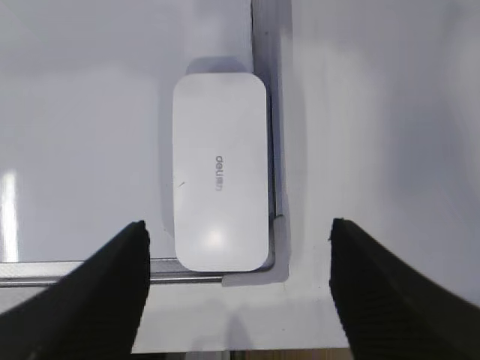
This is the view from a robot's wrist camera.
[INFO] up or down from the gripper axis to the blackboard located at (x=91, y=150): down
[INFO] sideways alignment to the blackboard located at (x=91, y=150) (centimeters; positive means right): -10.5
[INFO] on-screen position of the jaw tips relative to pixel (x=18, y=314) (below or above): above
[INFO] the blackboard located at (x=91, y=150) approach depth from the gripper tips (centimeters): 15.4
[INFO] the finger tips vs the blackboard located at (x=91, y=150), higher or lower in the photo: lower
